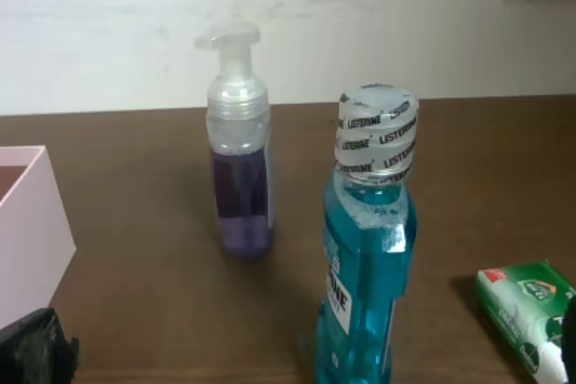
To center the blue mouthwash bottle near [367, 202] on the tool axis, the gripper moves 2.9 cm to the right and 2.3 cm down.
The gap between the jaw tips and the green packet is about 24.9 cm.
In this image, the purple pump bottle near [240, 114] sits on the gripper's left.
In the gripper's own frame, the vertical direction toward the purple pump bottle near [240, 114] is down.
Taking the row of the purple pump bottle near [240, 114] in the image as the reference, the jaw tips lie below it.
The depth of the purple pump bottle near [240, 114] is 31.8 cm.
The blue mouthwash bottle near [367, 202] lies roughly 10.1 cm from the fingertips.
